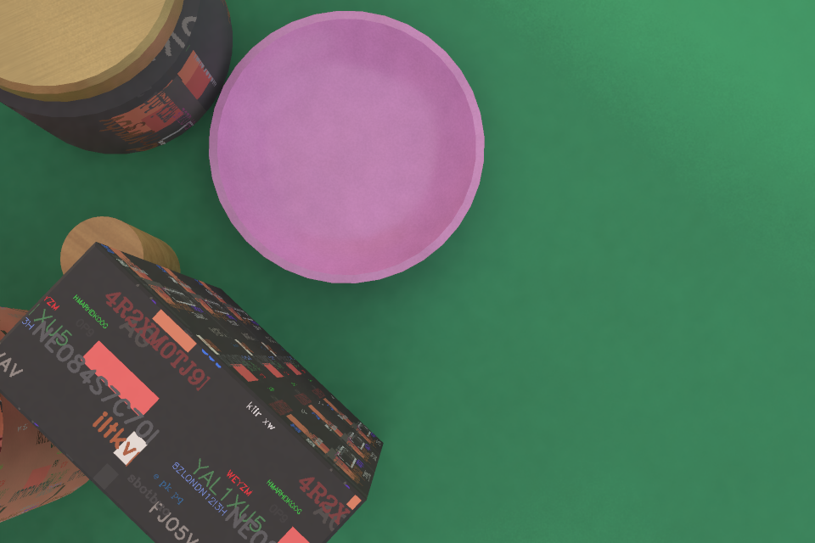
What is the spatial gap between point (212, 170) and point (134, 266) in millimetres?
150

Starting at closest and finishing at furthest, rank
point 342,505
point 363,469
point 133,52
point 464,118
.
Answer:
point 342,505 < point 363,469 < point 133,52 < point 464,118

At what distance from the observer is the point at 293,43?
17.30 inches

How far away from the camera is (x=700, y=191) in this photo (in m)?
0.450

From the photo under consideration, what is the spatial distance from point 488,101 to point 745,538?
18.9 cm

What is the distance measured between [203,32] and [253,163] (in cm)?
6.4

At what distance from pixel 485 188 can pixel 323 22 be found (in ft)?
0.282

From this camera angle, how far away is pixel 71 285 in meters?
0.266

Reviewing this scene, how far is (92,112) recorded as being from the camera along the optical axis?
37.7 cm

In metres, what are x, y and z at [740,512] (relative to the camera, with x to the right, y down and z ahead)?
(0.123, 0.089, 0.441)

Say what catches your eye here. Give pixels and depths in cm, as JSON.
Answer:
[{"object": "box", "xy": [184, 407], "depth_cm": 26.4}]

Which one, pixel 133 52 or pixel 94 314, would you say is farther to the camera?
pixel 133 52

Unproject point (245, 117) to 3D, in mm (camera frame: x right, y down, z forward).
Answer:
(-60, -57, 442)

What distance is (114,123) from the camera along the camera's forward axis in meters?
0.395

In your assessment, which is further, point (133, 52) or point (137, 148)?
point (137, 148)

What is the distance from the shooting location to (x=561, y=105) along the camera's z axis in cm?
45.2

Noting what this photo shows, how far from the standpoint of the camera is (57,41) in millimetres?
359

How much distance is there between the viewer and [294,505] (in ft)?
0.861
